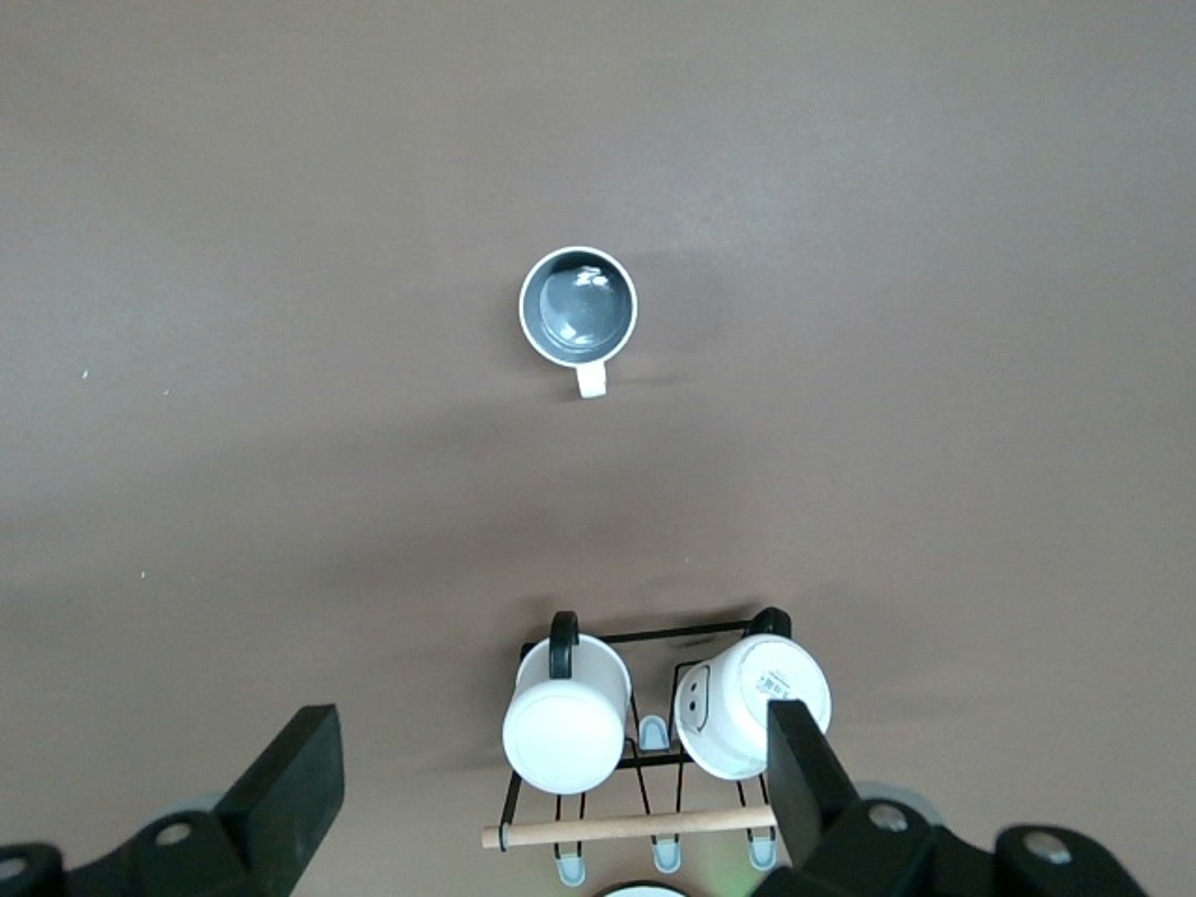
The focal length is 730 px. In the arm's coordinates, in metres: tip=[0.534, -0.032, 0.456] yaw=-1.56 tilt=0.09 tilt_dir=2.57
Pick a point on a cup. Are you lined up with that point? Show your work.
Cup: at (580, 303)
Spot straight below the gripper: (612, 417)
Gap right in the image ≈ -0.023 m
Gap up in the image ≈ 0.094 m
Image right, in the arm's axes = (cos(yaw), sin(yaw)) = (cos(-1.56), sin(-1.56)) = (0.011, -1.000)
Image up, in the arm's axes = (-sin(yaw), cos(yaw)) = (1.000, 0.011)
Move = gap right · image right + gap up · image up = -0.023 · (0.011, -1.000) + 0.094 · (1.000, 0.011) = (0.094, 0.024) m
Goal = tip + move = (0.534, -0.032) + (0.094, 0.024) = (0.628, -0.008) m
Distance to move = √(0.094² + 0.024²) = 0.097 m
Lined up (within 0.02 m)? 0.097 ≥ 0.02, so no
